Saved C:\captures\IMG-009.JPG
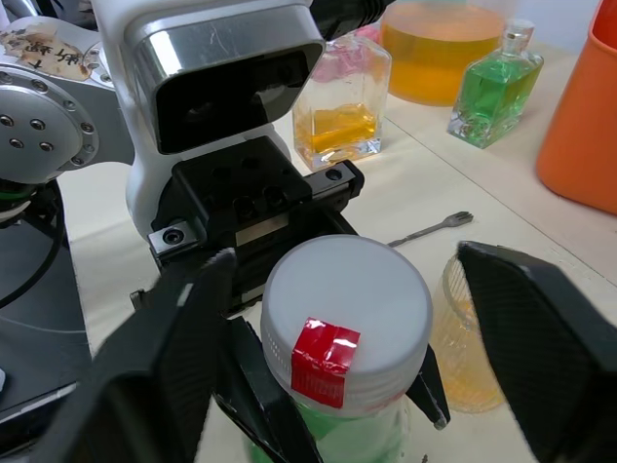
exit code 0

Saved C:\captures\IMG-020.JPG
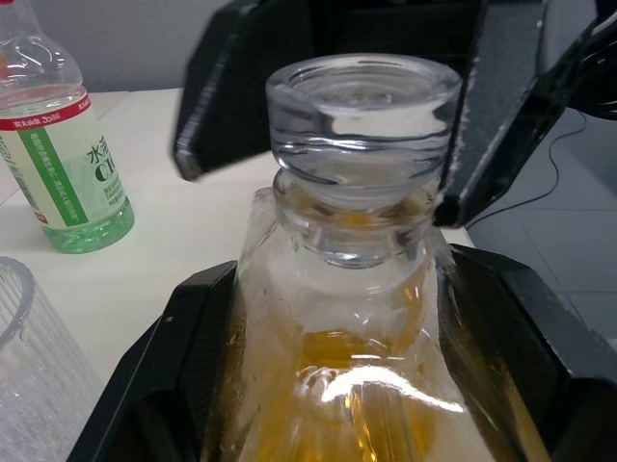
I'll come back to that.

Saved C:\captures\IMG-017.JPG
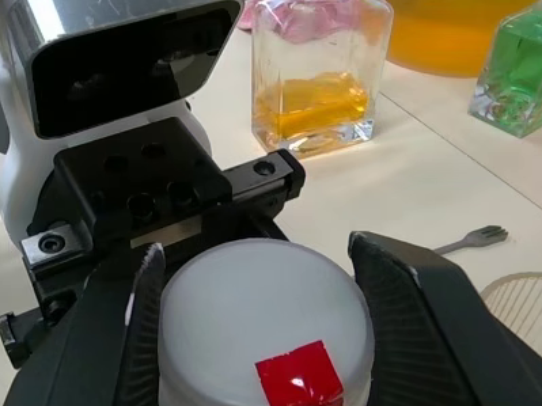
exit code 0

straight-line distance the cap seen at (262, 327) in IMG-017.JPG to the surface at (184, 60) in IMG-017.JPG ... 60 mm
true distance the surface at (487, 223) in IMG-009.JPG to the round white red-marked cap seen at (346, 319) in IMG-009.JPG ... 331 mm
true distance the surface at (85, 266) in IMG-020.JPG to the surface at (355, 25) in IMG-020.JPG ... 249 mm
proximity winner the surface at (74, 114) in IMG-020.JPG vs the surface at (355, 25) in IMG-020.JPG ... The surface at (355, 25) in IMG-020.JPG
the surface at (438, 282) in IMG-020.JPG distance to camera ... 80 mm
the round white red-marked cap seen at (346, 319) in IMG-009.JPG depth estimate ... 89 mm
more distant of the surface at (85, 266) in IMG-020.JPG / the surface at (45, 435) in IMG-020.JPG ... The surface at (85, 266) in IMG-020.JPG
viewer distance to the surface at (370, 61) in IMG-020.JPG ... 68 mm
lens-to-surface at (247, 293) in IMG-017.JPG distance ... 90 mm
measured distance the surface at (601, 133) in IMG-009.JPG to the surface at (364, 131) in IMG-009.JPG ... 217 mm
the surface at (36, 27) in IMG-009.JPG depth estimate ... 171 mm
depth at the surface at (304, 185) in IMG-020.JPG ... 63 mm
